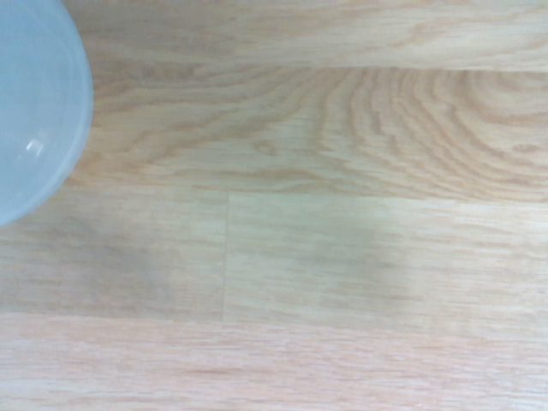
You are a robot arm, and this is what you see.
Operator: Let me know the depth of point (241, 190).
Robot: Approximately 208 millimeters.
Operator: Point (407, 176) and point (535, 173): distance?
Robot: The distance is about 49 millimeters.
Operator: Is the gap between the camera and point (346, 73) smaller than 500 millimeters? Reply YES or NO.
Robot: YES
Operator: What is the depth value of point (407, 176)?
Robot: Somewhere near 206 millimeters.
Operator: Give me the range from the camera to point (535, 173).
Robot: 205 millimeters.
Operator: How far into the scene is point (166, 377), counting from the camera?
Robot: It's about 205 millimeters away.
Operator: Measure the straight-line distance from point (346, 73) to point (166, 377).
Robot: Estimated: 140 millimeters.
